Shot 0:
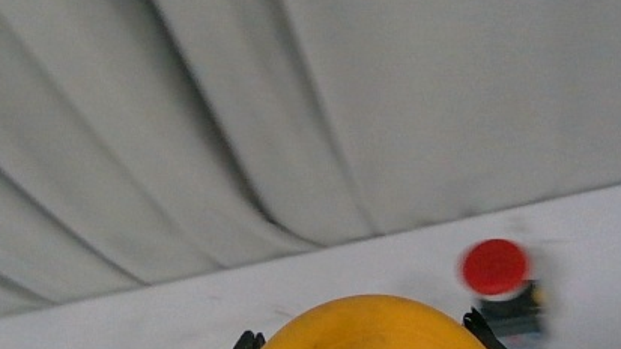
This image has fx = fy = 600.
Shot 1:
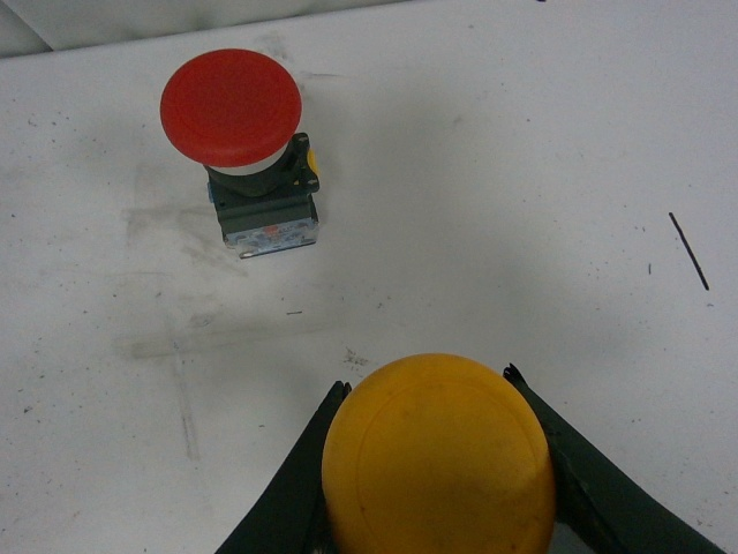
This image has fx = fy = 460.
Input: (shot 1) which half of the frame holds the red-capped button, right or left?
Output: Left.
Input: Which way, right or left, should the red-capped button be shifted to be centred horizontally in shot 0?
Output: Left.
